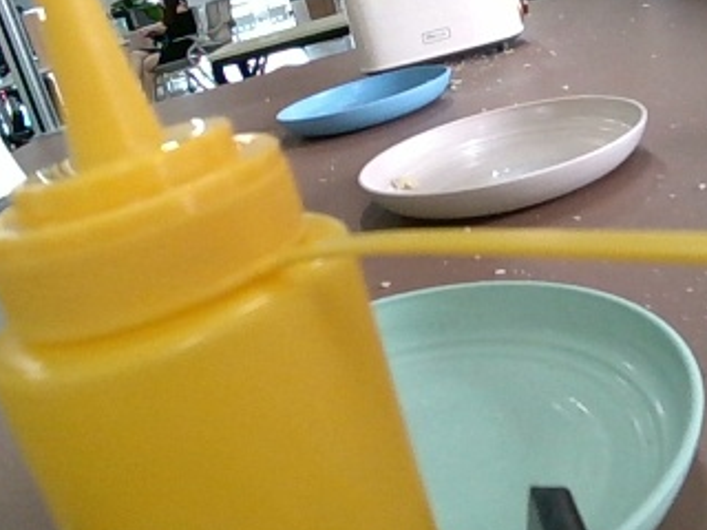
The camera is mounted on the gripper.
Direction to move the gripper sideways, away from the bottle at (x=199, y=407): right.
If the mint plate at (x=553, y=407) were picked up and set down at the bottle at (x=199, y=407), it would have traveled across the image to the left.
The depth of the bottle at (x=199, y=407) relative to the mint plate at (x=553, y=407), from the camera's perspective: closer.
